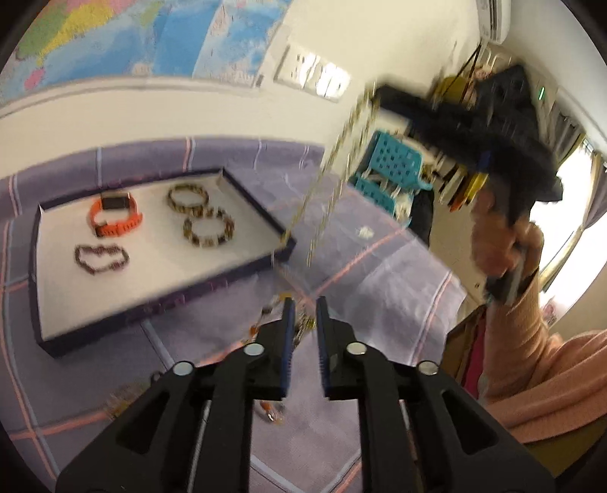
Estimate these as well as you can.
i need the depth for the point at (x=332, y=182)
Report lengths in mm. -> 544 mm
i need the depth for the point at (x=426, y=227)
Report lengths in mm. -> 1184 mm
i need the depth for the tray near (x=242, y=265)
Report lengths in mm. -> 222 mm
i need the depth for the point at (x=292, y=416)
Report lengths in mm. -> 156 mm
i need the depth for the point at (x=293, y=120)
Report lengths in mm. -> 516 mm
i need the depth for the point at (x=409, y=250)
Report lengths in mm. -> 449 mm
